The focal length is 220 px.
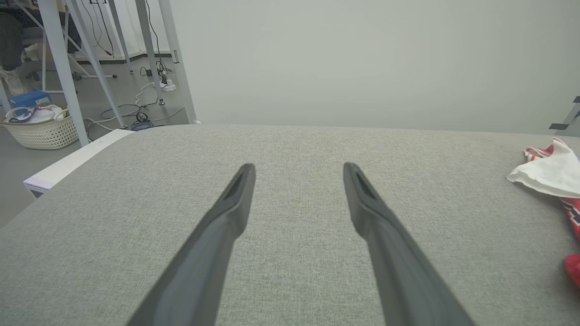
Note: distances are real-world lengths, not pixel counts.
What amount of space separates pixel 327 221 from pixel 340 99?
1.608 feet

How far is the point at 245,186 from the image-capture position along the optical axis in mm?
89

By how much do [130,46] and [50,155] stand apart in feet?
6.358

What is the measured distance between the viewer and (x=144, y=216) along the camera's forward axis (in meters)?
0.241

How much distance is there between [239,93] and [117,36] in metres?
2.348

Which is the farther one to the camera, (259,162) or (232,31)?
(232,31)

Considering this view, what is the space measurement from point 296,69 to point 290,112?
0.426 feet

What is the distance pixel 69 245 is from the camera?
0.212 meters

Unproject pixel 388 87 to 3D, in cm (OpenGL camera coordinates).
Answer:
(27.9, 19.3, -62.0)

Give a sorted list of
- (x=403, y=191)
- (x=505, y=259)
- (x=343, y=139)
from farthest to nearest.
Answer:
(x=343, y=139), (x=403, y=191), (x=505, y=259)

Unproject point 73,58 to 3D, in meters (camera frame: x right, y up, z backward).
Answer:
(-2.037, 0.916, -1.981)

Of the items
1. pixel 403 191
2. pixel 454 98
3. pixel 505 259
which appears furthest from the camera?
pixel 454 98

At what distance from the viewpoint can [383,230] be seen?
0.070 m

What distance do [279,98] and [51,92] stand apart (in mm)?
2084

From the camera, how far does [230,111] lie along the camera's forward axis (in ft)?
2.280

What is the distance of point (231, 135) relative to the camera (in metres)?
0.398

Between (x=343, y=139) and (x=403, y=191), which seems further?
(x=343, y=139)

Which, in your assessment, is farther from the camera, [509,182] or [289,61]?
[289,61]

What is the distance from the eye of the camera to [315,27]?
54.6 centimetres

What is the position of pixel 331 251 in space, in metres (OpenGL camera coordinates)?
(0.040, -0.090, -0.206)

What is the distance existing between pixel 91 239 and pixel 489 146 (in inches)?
23.11

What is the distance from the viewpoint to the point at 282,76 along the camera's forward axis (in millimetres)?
621

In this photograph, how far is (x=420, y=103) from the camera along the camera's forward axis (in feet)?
2.102
